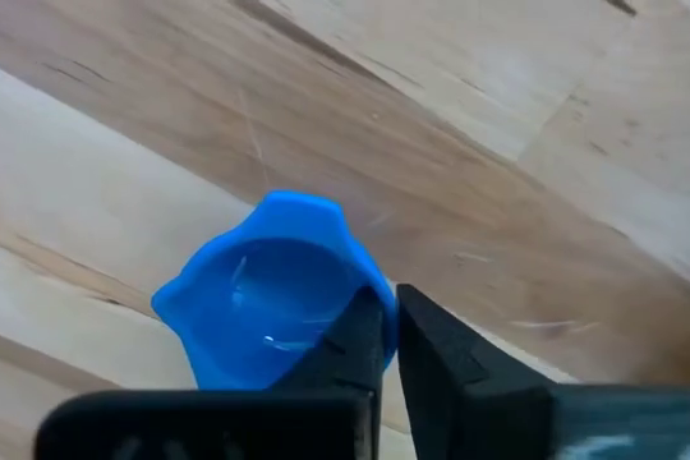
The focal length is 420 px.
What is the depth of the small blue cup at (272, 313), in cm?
10.7
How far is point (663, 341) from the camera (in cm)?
12.5
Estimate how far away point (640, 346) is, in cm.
12.7
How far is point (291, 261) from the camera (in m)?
0.112
